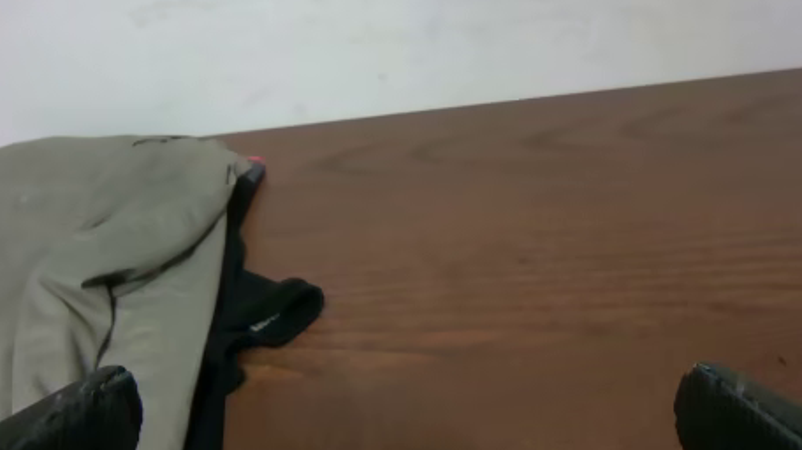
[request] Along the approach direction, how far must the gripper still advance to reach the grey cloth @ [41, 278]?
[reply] 17.7 centimeters.
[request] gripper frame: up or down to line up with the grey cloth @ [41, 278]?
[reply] Down.
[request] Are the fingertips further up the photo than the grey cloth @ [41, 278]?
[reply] No.
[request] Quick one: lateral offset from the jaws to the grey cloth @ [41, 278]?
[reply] Left 19.5 centimeters.
